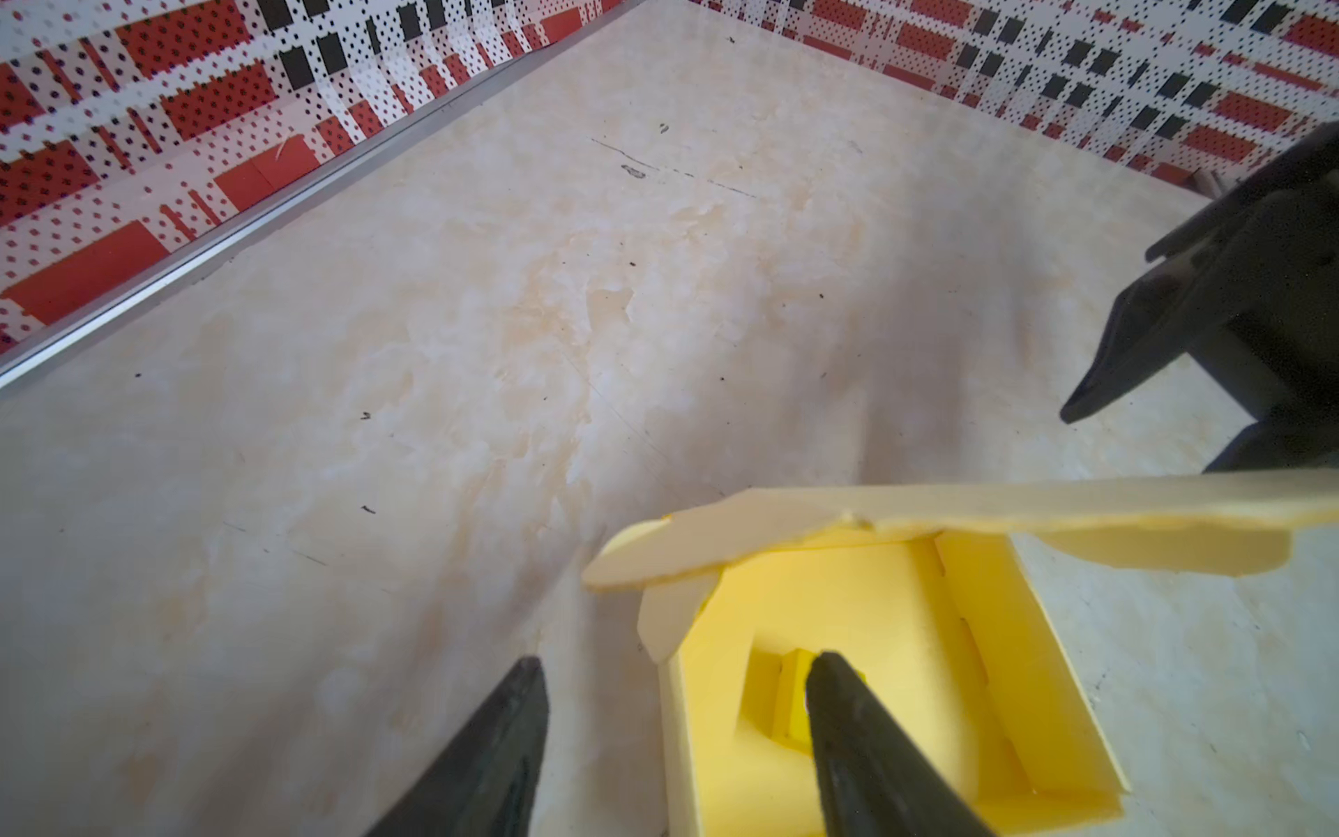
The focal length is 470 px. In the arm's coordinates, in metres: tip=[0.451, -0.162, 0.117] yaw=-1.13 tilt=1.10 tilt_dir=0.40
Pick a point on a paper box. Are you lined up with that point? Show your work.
Paper box: pixel (886, 577)
Spot straight below the gripper: (653, 734)
Error right in the image: about 0.112 m
Error up in the image: about 0.060 m
Image right, in the arm's axes = (cos(yaw), sin(yaw)) = (cos(-1.13), sin(-1.13)) = (0.427, -0.904)
Image up, in the arm's axes = (-sin(yaw), cos(yaw)) = (0.904, 0.427)
Move = error right * image right + error up * image up = 0.112 * (0.427, -0.904) + 0.060 * (0.904, 0.427) = (0.102, -0.076) m
Target = tip + move = (0.451, -0.162) + (0.102, -0.076) = (0.553, -0.238) m
Distance to move = sqrt(0.102^2 + (-0.076)^2) = 0.127 m
Lined up (within 0.02 m)? 0.127 >= 0.02, so no
